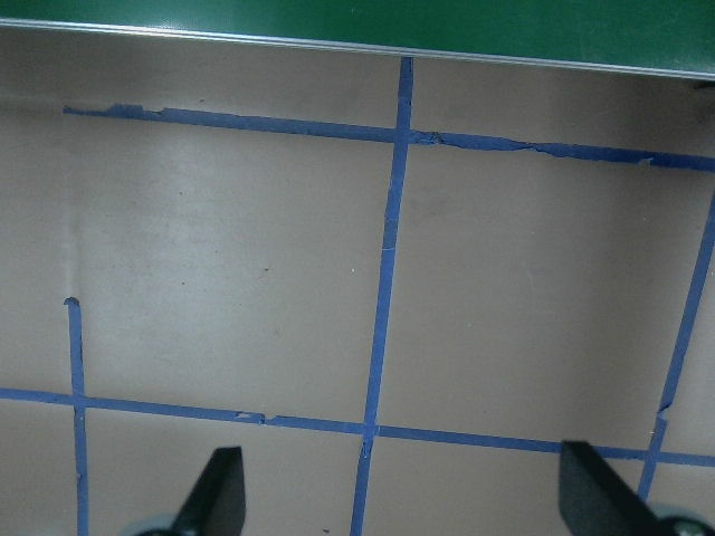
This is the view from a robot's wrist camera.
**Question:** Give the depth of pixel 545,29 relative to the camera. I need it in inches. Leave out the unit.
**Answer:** 11.5

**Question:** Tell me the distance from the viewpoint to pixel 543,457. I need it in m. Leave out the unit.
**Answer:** 0.435

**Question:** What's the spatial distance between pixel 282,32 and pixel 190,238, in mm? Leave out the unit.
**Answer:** 177

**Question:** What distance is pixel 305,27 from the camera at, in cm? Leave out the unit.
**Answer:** 29.5

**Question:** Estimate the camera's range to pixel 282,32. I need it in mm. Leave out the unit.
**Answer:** 295

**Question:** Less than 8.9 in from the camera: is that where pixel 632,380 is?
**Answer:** Nope.

